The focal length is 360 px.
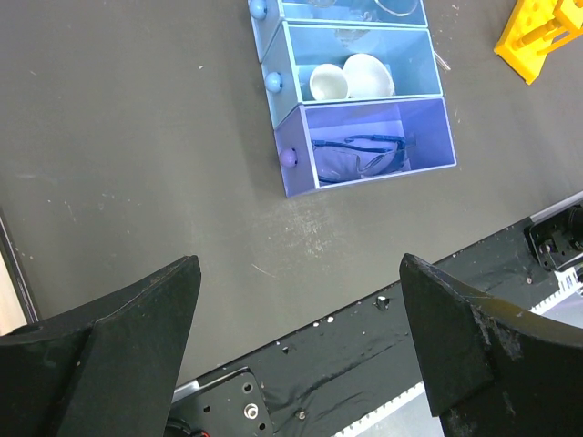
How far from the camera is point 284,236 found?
0.37 metres

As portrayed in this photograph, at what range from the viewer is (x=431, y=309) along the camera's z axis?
11.3 centimetres

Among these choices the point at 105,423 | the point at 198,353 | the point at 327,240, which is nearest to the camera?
the point at 105,423

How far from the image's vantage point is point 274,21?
32.5 cm

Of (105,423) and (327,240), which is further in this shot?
(327,240)

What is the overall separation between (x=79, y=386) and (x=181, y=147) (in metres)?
0.30

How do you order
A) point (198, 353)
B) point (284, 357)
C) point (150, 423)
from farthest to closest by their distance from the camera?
point (284, 357), point (198, 353), point (150, 423)

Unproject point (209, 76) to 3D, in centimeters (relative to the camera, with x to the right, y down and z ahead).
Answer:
(-8.8, -14.4, 35.9)

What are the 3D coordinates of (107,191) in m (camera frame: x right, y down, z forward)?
(-0.169, -0.025, 0.316)

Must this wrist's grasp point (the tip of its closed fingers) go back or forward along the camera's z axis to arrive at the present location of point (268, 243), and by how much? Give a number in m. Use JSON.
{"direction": "forward", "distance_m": 0.215}

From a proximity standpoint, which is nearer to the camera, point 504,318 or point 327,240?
point 504,318

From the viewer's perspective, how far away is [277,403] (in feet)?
1.14

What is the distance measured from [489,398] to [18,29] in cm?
41.4

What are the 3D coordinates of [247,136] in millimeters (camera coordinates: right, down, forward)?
(-50, -86, 367)

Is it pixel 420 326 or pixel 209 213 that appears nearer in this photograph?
pixel 420 326

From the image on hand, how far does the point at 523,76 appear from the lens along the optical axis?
1.708ft

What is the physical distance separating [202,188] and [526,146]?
46.6 cm

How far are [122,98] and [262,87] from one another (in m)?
0.14

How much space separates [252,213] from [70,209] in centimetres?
16.1

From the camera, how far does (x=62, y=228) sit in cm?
30.1

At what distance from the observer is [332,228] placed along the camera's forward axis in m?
0.39

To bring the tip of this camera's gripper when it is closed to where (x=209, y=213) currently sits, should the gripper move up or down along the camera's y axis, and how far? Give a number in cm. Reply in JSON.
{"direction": "up", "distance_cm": 2.5}

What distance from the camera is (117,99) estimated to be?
0.33 m

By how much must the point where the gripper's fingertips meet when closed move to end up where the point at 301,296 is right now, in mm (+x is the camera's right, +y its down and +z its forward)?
(4, 61, 222)

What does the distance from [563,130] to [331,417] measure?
54.3cm

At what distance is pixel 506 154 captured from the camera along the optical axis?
0.50 m

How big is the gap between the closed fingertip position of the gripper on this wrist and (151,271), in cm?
22.1
